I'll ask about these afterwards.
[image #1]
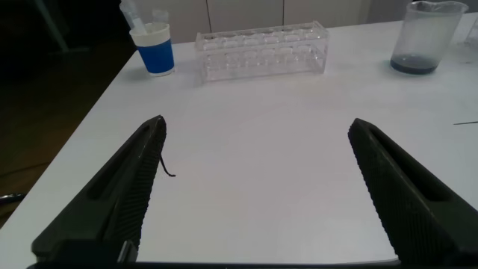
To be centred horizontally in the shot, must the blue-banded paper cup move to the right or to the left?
right
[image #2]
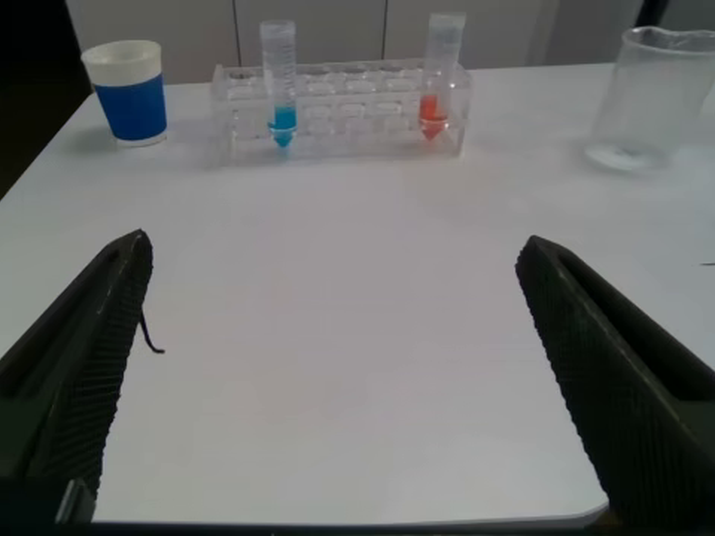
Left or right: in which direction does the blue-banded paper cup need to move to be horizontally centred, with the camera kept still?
right
